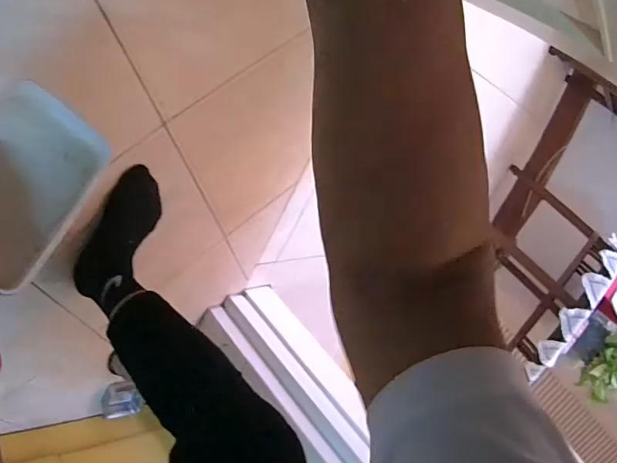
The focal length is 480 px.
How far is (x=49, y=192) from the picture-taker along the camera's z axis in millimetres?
304

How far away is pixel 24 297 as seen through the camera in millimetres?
810

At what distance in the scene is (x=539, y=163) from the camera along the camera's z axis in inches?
80.31

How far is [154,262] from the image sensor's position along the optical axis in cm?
79.1

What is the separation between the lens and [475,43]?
1158mm

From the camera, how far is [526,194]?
212.4 cm

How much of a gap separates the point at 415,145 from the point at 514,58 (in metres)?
1.45

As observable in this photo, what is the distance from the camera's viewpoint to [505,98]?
1.51 meters

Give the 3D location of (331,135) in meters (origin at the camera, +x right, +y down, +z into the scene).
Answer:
(0.010, -0.038, 0.187)

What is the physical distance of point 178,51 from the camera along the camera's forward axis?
61.1 cm

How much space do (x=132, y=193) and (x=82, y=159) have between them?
0.38 meters

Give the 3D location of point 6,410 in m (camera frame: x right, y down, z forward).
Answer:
(-0.647, 0.415, 0.850)

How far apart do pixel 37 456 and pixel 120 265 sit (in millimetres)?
553

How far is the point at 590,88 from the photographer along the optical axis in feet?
6.19

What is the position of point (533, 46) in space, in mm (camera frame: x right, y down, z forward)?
(793, -592, 1397)
